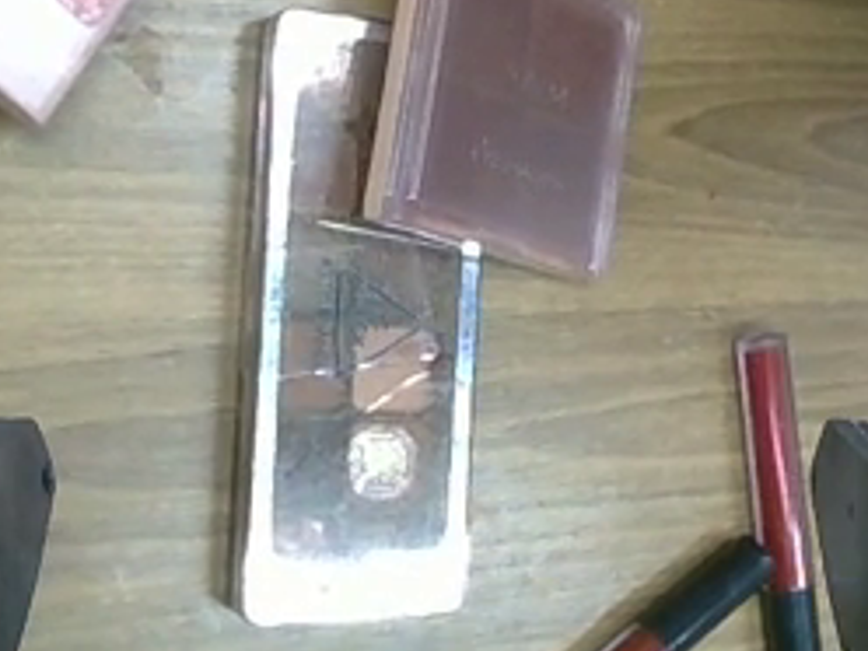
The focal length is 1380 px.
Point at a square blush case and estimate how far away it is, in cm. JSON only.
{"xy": [509, 92], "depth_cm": 29.8}
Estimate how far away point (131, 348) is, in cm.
28.2
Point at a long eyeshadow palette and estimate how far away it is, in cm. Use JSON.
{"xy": [362, 323], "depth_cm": 29.6}
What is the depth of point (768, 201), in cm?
36.0
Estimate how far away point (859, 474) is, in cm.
13.6
